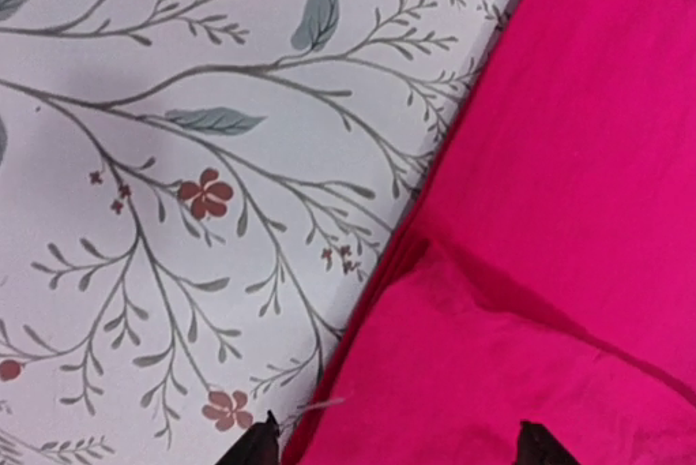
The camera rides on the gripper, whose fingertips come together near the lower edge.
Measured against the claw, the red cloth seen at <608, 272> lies right.
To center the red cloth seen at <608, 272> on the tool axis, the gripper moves 10.0 cm to the right and 2.8 cm down.
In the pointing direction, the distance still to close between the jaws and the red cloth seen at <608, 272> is 11.1 cm.
